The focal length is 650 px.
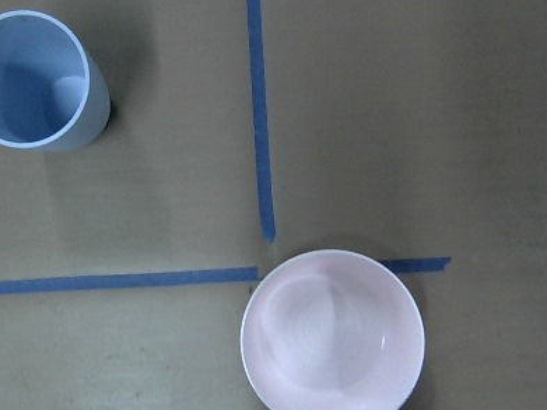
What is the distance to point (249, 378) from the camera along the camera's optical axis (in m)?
0.433

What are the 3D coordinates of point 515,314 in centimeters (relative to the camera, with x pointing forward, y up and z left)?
(47.4, -7.8, -17.2)

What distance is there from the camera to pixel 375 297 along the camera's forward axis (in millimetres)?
453

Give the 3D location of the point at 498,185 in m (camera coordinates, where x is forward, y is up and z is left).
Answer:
(0.474, 0.014, -0.160)

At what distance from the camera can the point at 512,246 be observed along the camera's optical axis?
0.474 m

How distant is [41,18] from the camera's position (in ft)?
1.238

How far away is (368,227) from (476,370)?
12.8cm

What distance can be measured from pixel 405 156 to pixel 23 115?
0.272 meters

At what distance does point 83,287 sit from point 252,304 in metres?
0.129

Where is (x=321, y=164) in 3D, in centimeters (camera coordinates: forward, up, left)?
(47.2, 2.9, -3.4)

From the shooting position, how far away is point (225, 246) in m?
0.470

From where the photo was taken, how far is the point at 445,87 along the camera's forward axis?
473 mm

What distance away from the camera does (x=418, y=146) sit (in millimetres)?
473

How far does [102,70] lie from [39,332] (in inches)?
7.83

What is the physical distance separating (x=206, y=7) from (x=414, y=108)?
16.7cm

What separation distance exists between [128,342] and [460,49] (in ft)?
1.050

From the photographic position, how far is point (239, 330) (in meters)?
0.471

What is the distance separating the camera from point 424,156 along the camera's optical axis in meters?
0.473
